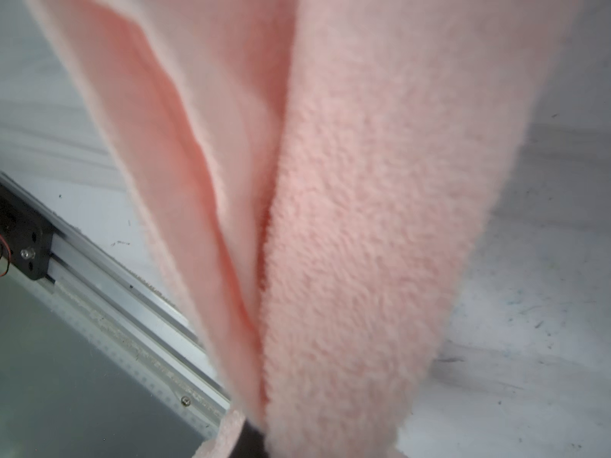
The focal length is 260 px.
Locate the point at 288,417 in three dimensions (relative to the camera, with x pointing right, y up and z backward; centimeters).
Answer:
(-0.5, -4.7, -6.8)

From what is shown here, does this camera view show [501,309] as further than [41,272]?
No

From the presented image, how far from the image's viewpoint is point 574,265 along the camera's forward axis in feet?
0.474

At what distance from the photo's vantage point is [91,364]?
26.4 cm

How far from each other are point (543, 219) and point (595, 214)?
2.2 cm

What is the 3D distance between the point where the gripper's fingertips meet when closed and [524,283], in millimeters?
142

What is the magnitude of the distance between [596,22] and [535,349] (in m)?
0.160

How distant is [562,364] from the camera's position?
15.5 centimetres

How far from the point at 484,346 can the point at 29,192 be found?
15.92 inches

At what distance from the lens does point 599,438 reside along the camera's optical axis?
0.515 ft

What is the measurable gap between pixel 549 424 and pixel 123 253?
1.096 feet

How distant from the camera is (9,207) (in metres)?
0.243

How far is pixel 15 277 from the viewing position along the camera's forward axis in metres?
0.271

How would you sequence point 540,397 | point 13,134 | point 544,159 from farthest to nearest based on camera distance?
point 13,134
point 540,397
point 544,159

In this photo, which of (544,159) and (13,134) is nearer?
(544,159)

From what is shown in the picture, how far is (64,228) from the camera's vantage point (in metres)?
0.240

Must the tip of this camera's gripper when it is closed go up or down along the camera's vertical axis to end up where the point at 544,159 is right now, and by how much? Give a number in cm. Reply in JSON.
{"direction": "up", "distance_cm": 8.4}

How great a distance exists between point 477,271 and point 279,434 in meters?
0.145

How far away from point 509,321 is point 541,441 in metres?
0.077

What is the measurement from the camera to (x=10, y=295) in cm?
27.9

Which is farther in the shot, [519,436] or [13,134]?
[13,134]

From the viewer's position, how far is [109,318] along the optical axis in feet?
0.807

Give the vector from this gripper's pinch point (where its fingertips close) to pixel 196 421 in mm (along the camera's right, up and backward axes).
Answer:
(-102, -121, -147)

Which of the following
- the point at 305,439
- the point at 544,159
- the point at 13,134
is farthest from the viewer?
the point at 13,134

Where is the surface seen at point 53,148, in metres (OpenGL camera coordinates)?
(-0.229, 0.068, -0.224)

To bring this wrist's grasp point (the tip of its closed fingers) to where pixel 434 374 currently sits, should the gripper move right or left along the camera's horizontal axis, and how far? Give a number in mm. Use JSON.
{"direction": "right", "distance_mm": 89}

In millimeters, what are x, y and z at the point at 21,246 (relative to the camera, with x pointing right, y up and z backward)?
(-290, -17, -250)
